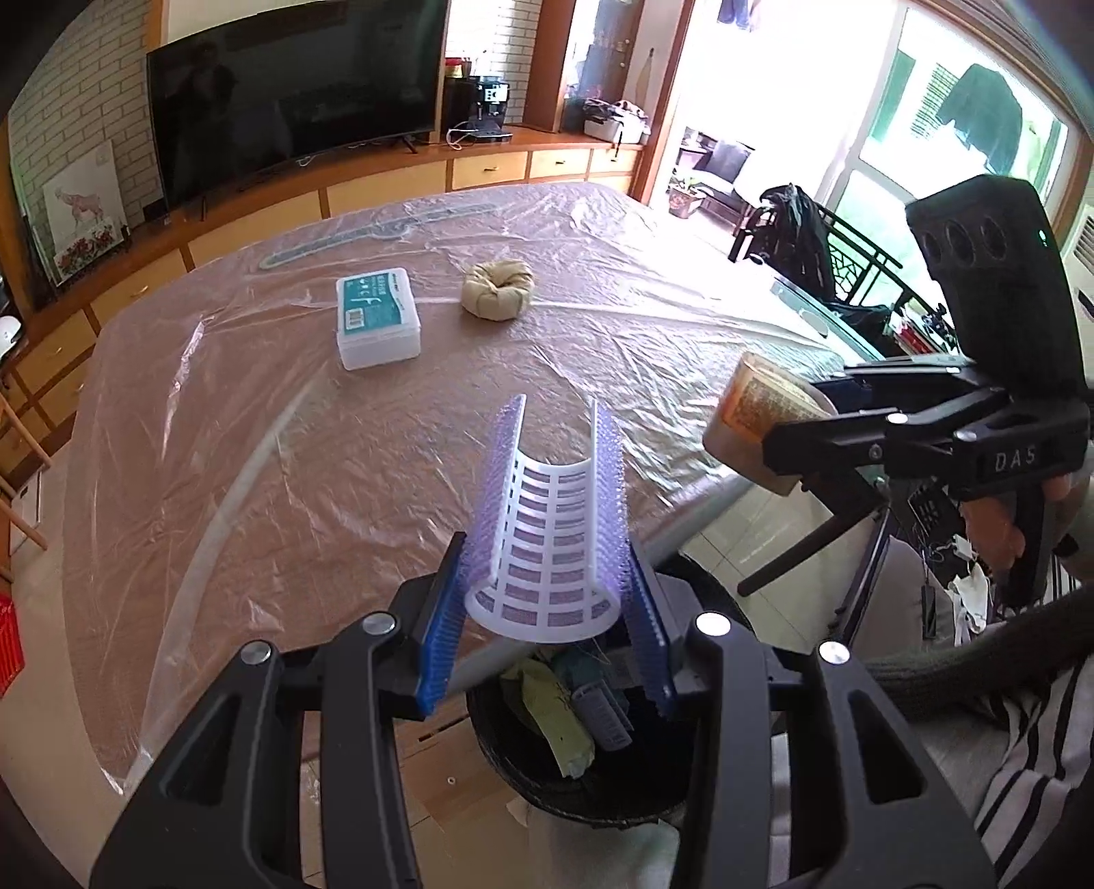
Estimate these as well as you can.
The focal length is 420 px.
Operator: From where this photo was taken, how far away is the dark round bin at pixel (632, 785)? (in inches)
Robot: That's 10.8 in.
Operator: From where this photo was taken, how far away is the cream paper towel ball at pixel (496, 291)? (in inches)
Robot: That's 11.2 in.
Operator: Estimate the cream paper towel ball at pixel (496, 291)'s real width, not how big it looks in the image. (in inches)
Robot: About 2.0 in.
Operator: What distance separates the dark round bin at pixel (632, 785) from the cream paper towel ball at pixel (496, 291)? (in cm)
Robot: That's roughly 42.3 cm.
